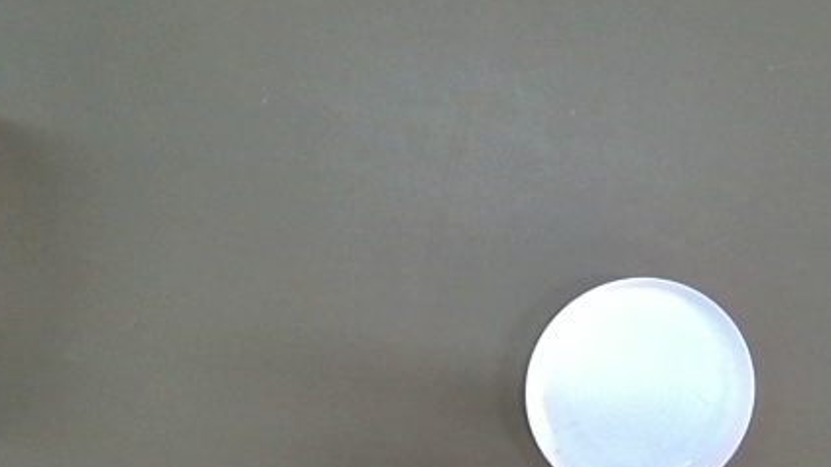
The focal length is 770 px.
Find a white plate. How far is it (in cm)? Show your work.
Location: (640, 389)
Endpoints: (526, 391), (753, 391)
Size in pixels = 753 - 526 = 227 px
Physical size ≈ 18.2 cm
Depth = focal length * physical size / size in pixels = 770 * 18.2 / 227 = 61.7 cm
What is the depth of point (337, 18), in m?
0.585
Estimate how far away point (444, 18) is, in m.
0.587
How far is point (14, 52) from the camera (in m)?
0.585
